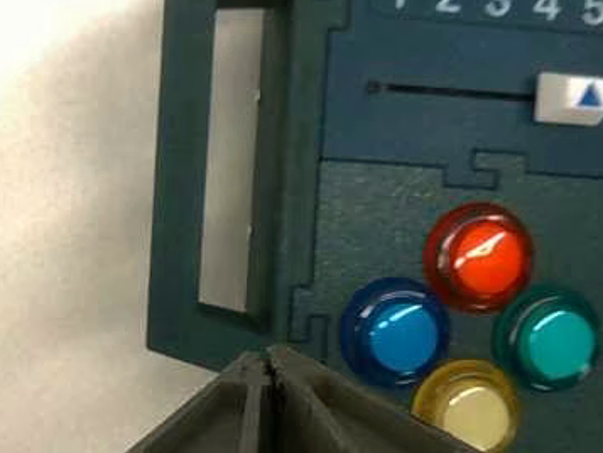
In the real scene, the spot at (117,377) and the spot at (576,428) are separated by 16.9 cm, point to point.
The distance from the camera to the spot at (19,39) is 27.8 cm.
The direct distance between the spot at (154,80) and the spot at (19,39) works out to 5.5 cm.
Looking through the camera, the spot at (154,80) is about 28.8 cm away.
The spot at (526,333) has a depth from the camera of 22.1 cm.
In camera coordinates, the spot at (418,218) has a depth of 22.0 cm.
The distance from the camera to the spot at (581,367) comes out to 22.3 cm.
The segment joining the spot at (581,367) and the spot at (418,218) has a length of 6.5 cm.
